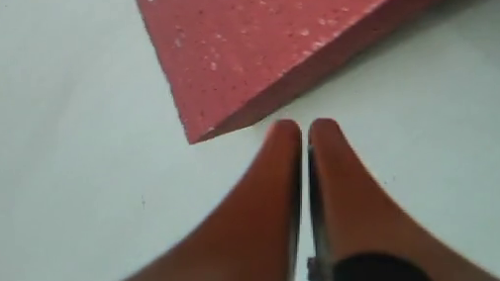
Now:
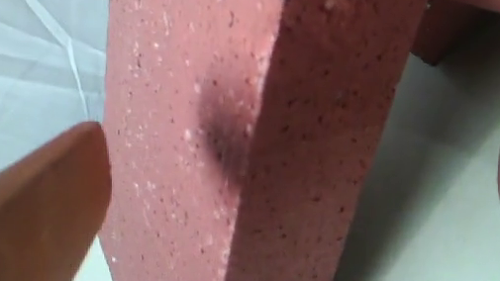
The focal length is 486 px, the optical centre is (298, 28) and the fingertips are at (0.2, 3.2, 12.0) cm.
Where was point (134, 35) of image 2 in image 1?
out of view
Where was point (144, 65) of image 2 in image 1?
out of view
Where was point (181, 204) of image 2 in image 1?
[278, 0]
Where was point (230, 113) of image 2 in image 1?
out of view
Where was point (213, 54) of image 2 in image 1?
out of view
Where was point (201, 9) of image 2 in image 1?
out of view
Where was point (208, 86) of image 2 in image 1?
out of view
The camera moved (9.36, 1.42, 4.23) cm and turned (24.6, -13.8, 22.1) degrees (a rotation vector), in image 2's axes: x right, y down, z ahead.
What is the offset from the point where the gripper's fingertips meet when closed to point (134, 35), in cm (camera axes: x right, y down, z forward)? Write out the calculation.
In image 1: out of view, so can't triangulate
Depth by eye: about 18.1 cm
Right of the camera = (x - centre x) * depth / focal length = (134 - 298) * 18.1 / 486 = -6.1 cm
Down from the camera = (y - centre y) * depth / focal length = (35 - 28) * 18.1 / 486 = 0.3 cm
From the fingertips = (right, down, depth) - fingertips = (-6.1, 0.3, 18.1) - (0.2, 3.2, 12.0) = (-6.3, -2.9, 6.1) cm
Between the fingers? no
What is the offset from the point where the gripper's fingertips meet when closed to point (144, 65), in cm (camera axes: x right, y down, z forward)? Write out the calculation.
In image 1: out of view, so can't triangulate
Depth by eye: about 17.5 cm
Right of the camera = (x - centre x) * depth / focal length = (144 - 298) * 17.5 / 486 = -5.5 cm
Down from the camera = (y - centre y) * depth / focal length = (65 - 28) * 17.5 / 486 = 1.3 cm
From the fingertips = (right, down, depth) - fingertips = (-5.5, 1.3, 17.5) - (0.2, 3.2, 12.0) = (-5.7, -1.9, 5.5) cm
Between the fingers? no
